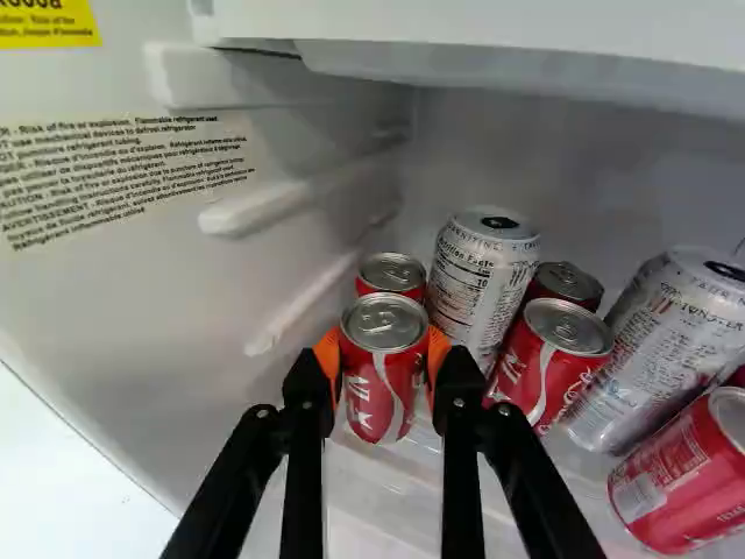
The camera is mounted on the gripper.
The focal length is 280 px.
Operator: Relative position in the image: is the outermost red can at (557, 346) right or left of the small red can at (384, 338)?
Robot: right
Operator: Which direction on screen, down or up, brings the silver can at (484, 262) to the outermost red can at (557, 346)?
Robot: down
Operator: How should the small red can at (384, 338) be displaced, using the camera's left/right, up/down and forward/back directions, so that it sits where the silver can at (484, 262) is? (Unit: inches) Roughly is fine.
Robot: right 2 inches / up 2 inches / forward 1 inch
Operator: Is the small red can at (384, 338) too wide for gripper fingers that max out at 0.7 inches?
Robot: yep
